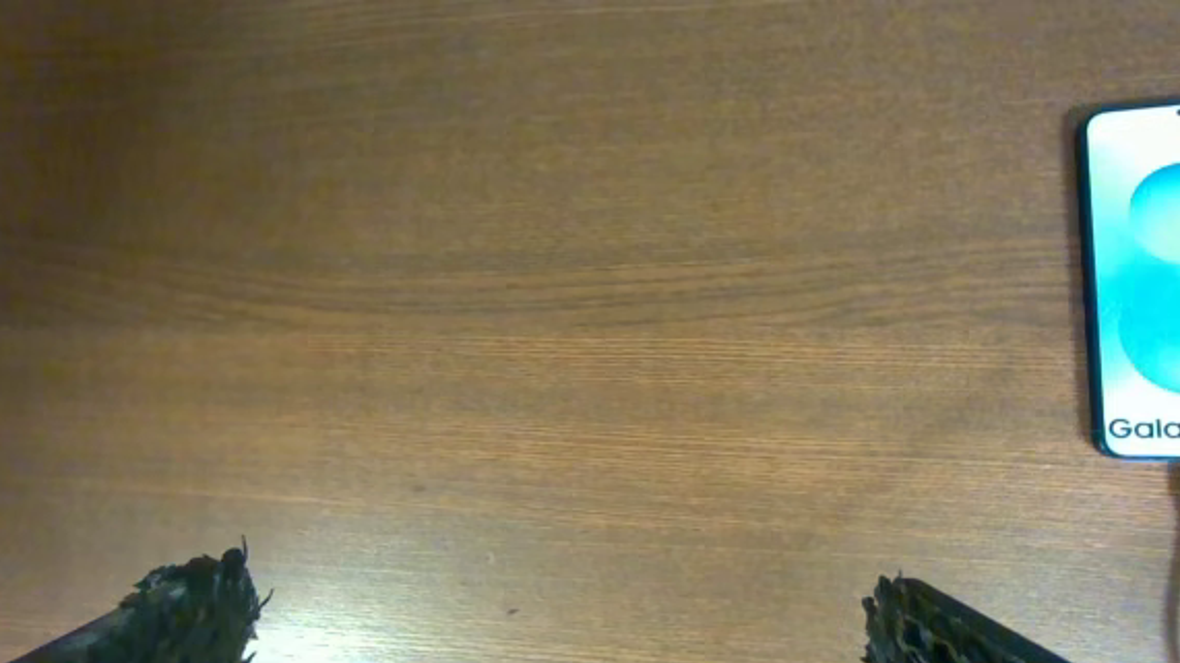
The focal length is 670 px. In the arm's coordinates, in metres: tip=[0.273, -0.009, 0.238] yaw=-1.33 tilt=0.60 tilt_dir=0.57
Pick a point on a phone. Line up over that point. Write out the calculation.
Phone: pixel (1154, 147)
Spot straight below the gripper: (677, 490)
Offset right in the picture ≈ 0.215 m
Offset up in the picture ≈ 0.157 m
Picture right, in the arm's axes = (cos(yaw), sin(yaw)) = (cos(-1.33), sin(-1.33)) = (0.238, -0.971)
Picture up, in the arm's axes = (-sin(yaw), cos(yaw)) = (0.971, 0.238)
Move = offset right × picture right + offset up × picture up = 0.215 × (0.238, -0.971) + 0.157 × (0.971, 0.238) = (0.204, -0.171) m
Goal = tip + move = (0.273, -0.009) + (0.204, -0.171) = (0.477, -0.180) m
Distance to move = √(0.204² + (-0.171)²) = 0.266 m
Lined up before moving (within 0.02 m)? 0.266 ≥ 0.02, so no
